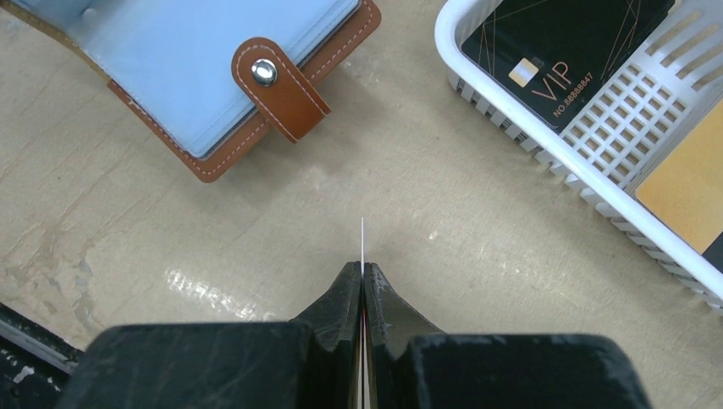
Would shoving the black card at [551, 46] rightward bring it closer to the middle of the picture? no
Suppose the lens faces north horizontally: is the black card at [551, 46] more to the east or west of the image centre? east
